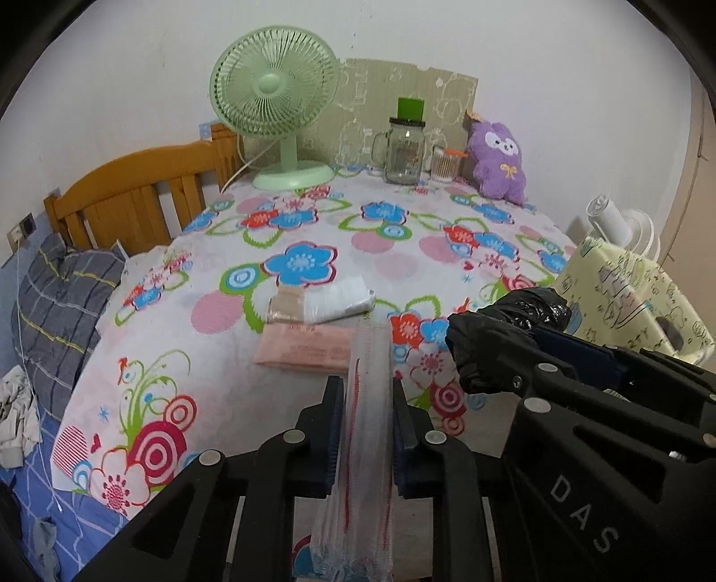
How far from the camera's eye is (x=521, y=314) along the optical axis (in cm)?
13.5

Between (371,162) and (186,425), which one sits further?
(371,162)

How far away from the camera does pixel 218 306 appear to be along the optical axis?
9.55 inches

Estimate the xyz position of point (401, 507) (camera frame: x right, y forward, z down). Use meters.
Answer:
(0.023, 0.131, 0.114)

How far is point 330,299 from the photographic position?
23.8 cm

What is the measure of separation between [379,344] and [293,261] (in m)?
0.212

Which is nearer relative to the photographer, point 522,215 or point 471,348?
point 471,348

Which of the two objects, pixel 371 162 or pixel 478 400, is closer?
pixel 478 400

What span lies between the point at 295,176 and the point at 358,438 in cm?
51.2

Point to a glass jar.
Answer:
[405, 149]

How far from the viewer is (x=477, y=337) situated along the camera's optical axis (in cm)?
11.9

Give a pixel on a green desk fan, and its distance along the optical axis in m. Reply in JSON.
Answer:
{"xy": [275, 103], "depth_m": 0.325}

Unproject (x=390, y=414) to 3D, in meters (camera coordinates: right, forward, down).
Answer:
(0.010, 0.092, 0.036)

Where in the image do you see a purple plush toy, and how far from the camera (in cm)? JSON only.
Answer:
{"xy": [497, 156], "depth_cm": 47.9}

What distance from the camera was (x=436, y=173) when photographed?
564 millimetres

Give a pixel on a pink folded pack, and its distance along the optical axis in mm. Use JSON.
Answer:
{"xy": [304, 349], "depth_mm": 203}

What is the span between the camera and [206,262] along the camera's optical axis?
295mm

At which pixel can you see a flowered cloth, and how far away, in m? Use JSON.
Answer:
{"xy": [313, 233], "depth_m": 0.347}

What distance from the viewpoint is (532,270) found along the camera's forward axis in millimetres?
318

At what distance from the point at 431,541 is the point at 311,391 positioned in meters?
0.129

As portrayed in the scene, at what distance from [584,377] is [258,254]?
0.326 m

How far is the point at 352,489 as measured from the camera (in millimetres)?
75
